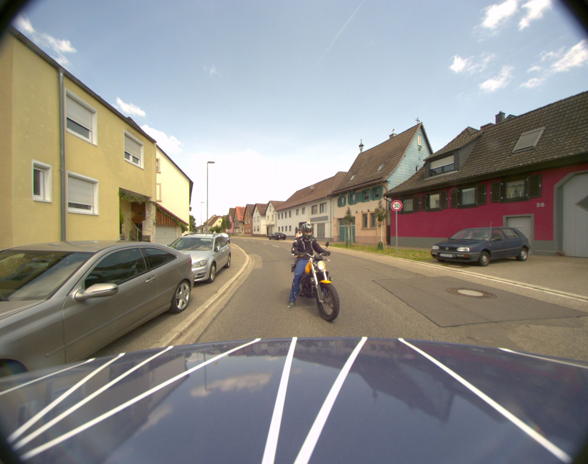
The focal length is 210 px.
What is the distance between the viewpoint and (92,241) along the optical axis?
26.1 feet

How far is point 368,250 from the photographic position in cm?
1495

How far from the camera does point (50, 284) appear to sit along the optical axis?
2.97 m

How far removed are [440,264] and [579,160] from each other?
7013 mm

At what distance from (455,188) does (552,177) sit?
4010 mm

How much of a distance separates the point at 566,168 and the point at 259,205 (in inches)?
2140

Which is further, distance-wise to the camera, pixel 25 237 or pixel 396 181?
pixel 396 181

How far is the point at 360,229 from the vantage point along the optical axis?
21.7 metres

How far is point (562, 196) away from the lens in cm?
938

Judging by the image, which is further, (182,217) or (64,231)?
(182,217)

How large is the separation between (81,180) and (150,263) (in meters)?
7.09

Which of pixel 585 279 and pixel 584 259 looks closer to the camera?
pixel 585 279

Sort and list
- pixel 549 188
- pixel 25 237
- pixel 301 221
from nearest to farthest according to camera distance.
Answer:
pixel 25 237 < pixel 549 188 < pixel 301 221

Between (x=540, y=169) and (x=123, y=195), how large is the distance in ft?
63.6

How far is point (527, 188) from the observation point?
33.8ft

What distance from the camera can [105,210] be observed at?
8.56 metres

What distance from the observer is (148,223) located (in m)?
11.9

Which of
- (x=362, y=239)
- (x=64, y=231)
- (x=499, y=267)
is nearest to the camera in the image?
(x=64, y=231)

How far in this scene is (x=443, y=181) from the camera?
13494 millimetres

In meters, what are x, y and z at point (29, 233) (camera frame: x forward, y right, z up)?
(5.87, -7.56, 0.02)

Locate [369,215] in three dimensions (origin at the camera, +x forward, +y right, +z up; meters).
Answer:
(20.53, 7.40, 1.88)

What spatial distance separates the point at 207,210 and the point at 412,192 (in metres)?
17.5

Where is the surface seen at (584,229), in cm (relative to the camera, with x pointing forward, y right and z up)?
(886, 1242, 20)
